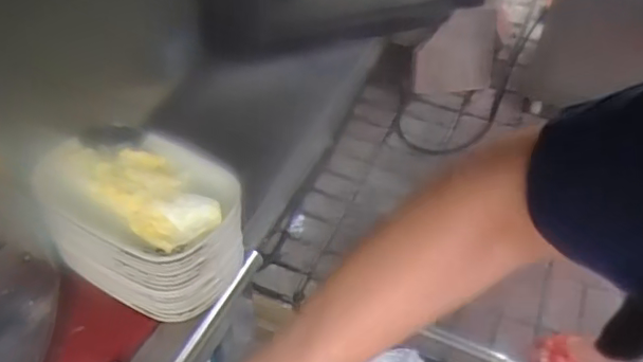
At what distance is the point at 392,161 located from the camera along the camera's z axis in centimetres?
150.7

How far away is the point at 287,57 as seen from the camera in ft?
4.870

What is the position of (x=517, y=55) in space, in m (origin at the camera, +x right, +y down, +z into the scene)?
(0.484, -0.309, 1.535)

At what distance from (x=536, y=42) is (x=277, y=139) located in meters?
0.650

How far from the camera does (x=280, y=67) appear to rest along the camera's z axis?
147.1cm

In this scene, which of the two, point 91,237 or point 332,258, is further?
point 332,258

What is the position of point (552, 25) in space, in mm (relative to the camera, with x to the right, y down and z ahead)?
(508, -341, 1367)

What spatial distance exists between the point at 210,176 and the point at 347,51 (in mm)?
985

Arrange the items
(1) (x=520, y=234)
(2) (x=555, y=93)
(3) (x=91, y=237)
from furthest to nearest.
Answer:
(2) (x=555, y=93), (3) (x=91, y=237), (1) (x=520, y=234)

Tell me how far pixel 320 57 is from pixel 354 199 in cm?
35.3

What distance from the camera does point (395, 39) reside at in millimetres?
1515

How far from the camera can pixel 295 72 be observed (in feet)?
4.857

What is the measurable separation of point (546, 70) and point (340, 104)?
0.504 m

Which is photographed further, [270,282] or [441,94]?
[441,94]

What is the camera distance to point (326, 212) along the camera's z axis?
4.858 feet

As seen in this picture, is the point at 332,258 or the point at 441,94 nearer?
the point at 332,258

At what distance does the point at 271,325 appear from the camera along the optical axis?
119.9cm

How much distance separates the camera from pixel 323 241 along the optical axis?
144.9 cm

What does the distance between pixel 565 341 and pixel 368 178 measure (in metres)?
0.561

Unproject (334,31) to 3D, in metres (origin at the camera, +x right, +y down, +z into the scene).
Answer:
(0.032, -0.364, 1.513)

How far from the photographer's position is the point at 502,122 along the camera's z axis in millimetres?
1496

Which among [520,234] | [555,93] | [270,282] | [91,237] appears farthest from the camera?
[555,93]

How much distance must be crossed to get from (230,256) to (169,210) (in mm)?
72
